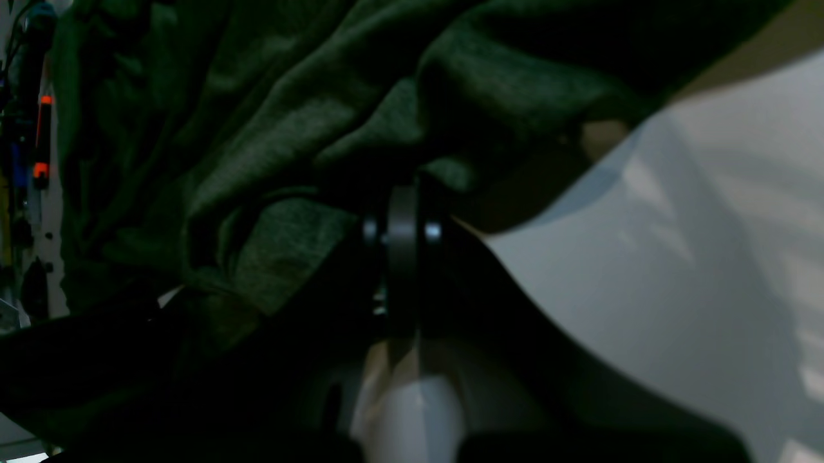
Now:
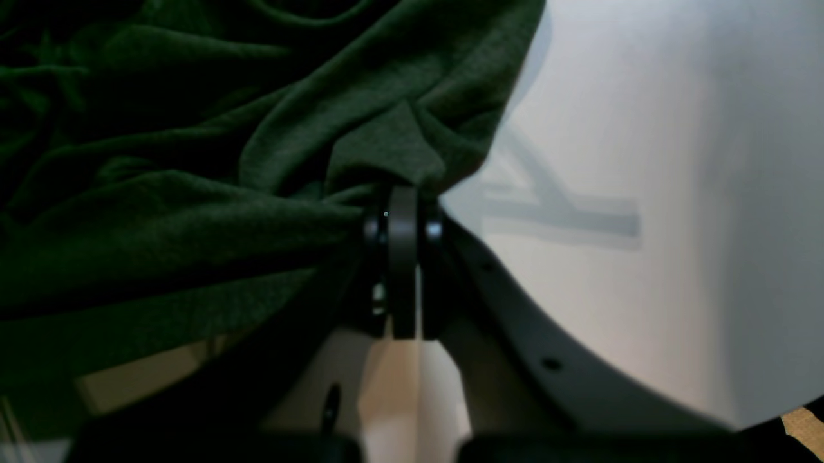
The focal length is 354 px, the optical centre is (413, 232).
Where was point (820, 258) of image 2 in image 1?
out of view
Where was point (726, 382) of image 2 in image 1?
out of view
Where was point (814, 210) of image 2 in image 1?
out of view
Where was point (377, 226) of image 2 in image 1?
on the gripper
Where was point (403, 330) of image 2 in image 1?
on the gripper
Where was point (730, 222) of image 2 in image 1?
out of view
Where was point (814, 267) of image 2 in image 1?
out of view
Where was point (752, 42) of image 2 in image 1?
out of view
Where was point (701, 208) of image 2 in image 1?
out of view
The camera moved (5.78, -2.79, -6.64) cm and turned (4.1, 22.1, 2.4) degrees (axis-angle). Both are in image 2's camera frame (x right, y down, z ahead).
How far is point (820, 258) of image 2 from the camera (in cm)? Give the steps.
Same point in image 1: out of view, so can't triangulate
Depth ≈ 11.9 cm
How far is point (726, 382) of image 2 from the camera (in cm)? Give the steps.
Same point in image 1: out of view, so can't triangulate
Depth ≈ 12.4 cm
